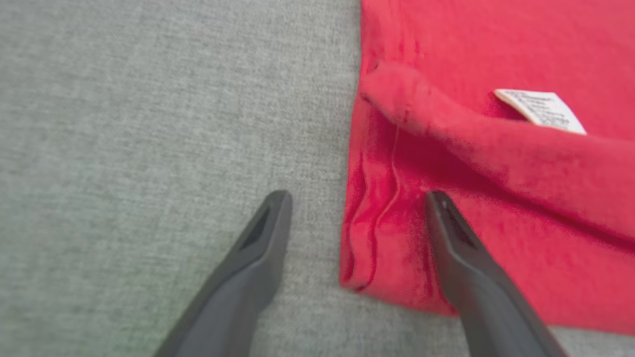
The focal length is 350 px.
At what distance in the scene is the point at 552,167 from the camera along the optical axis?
91 millimetres

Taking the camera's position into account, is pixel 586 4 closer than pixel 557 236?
No

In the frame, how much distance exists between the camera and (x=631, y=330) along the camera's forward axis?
0.087 meters

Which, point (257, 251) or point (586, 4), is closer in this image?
point (257, 251)

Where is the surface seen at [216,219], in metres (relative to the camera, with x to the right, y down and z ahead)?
(-0.026, 0.011, 0.097)

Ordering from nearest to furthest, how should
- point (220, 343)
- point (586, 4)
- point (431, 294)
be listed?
point (220, 343)
point (431, 294)
point (586, 4)

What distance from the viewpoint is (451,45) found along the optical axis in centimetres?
12.6

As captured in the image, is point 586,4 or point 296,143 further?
point 586,4

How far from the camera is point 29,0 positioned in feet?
0.412

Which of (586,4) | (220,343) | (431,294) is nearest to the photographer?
(220,343)

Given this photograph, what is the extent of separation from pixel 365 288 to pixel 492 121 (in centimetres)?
5.8

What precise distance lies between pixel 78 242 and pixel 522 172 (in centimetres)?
11.8

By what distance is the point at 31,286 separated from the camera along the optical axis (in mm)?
90

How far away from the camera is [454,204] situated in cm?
9.1

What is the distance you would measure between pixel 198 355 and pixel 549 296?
0.088m

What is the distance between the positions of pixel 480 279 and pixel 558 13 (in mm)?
140

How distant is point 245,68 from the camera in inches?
4.63

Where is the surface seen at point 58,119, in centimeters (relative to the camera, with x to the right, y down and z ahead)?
(-7.2, -1.6, 10.7)

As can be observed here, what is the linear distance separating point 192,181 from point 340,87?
54mm

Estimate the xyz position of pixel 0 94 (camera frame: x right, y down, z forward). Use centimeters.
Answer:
(-9.0, -2.4, 10.9)

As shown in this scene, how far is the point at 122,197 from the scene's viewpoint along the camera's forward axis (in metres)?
0.099

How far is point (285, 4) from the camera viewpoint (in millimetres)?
132

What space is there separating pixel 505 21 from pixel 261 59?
0.101m
